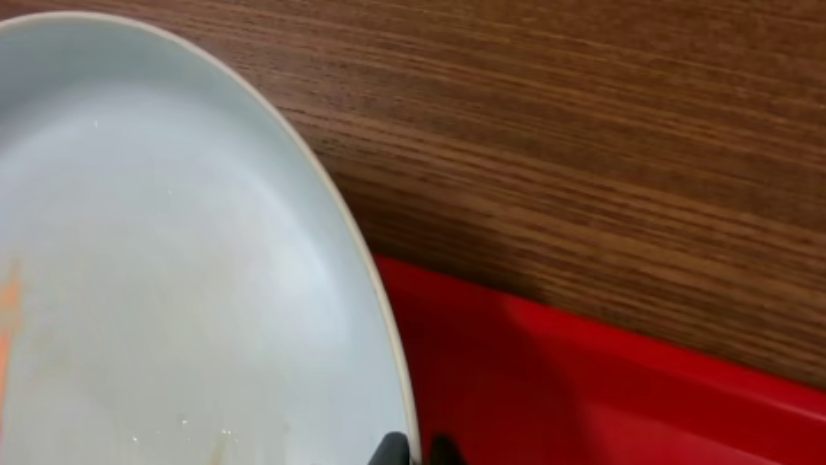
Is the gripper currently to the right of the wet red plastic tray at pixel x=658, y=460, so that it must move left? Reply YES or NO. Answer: NO
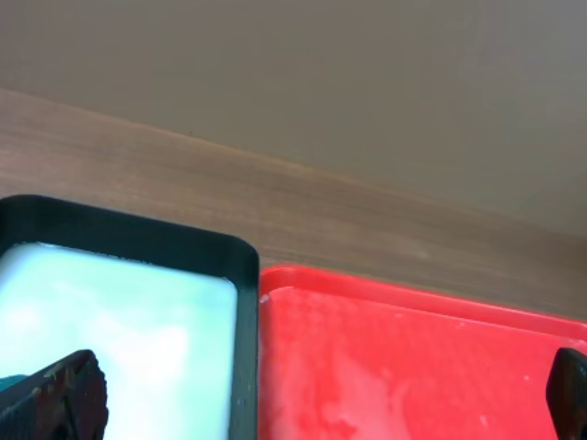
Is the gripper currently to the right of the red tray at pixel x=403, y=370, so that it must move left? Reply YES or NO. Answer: NO
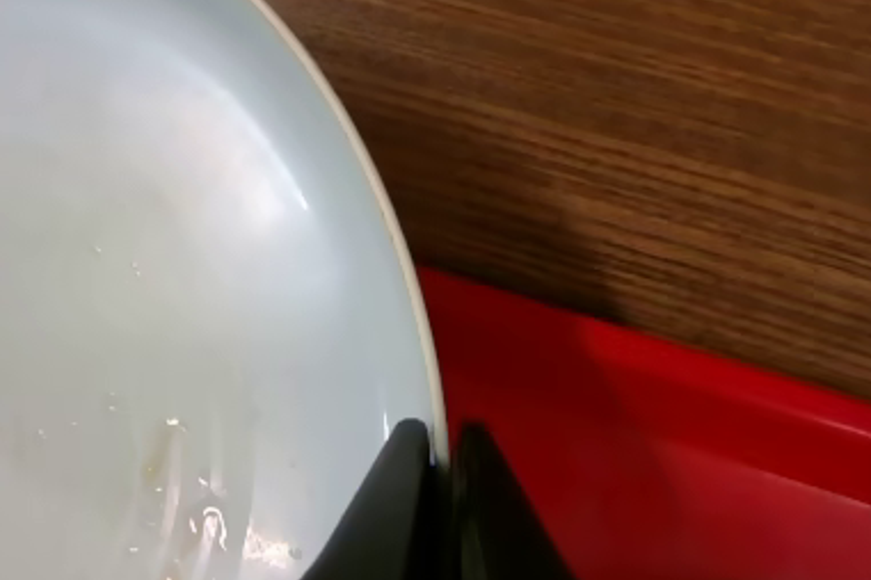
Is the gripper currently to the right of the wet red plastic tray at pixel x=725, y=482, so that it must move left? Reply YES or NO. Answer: NO
